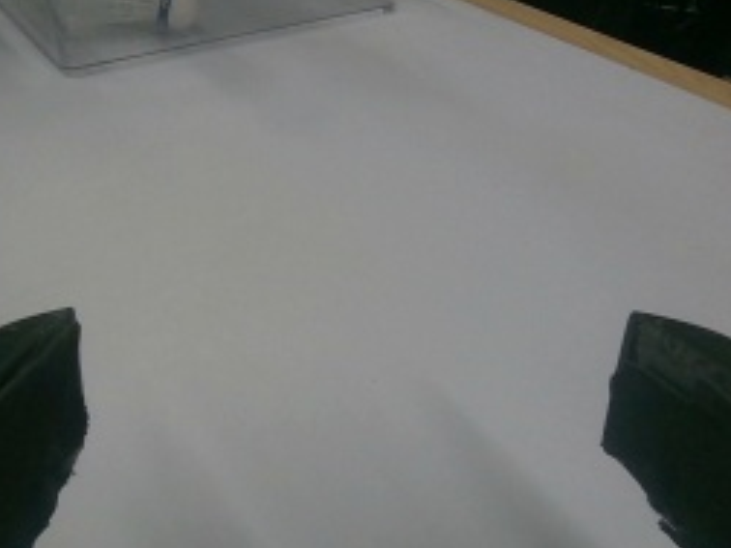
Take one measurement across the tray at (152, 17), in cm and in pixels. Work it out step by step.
Physical size ≈ 22.5 cm
Edges: (10, 17), (346, 17)
Apparent size = 346 − 10 = 336 px
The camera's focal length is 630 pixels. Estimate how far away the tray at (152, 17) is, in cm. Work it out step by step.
Depth = focal length × physical size ÷ apparent size = 630 × 22.5 ÷ 336 = 42.2 cm
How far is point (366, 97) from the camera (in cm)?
35.2
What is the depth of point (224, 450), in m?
0.18
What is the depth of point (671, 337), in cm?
7.9
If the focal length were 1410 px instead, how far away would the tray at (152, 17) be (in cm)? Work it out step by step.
Depth = focal length × physical size ÷ apparent size = 1410 × 22.5 ÷ 336 = 94.4 cm
